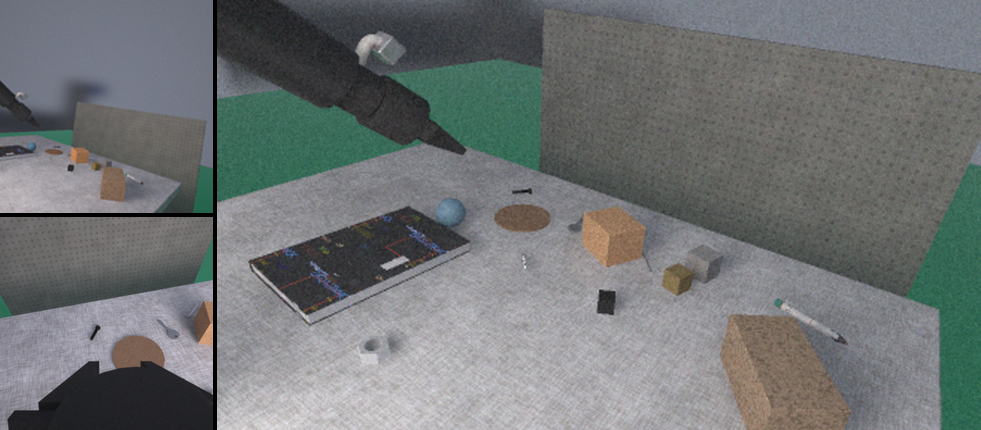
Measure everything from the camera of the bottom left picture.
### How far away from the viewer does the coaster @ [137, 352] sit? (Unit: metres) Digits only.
0.285

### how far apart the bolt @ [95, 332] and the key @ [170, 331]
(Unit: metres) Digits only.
0.142

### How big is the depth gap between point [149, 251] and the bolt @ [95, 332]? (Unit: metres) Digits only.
0.416

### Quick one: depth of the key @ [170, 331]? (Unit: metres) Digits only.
0.315

